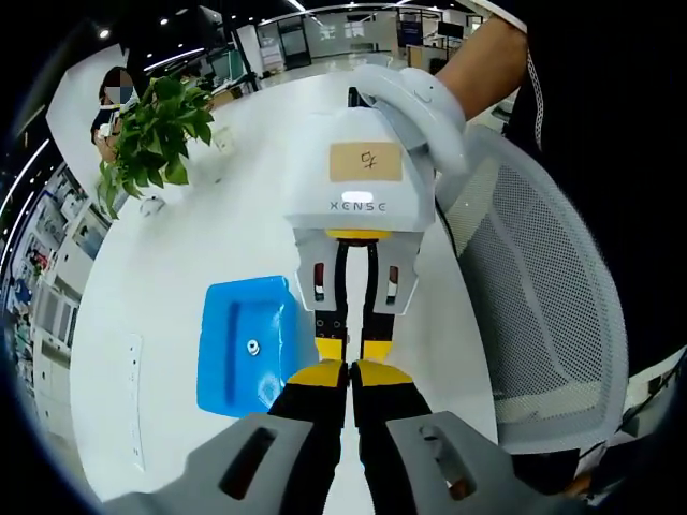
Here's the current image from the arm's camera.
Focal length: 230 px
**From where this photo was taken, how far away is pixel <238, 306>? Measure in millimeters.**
Roughly 300 millimeters

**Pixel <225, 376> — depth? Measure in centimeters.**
Roughly 24.1 centimeters

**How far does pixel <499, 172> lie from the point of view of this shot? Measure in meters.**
Roughly 0.258 meters

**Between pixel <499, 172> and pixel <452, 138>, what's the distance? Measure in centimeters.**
Roughly 27.4 centimeters

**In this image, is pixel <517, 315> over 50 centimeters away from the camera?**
No

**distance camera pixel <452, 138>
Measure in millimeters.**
Roughly 69 millimeters

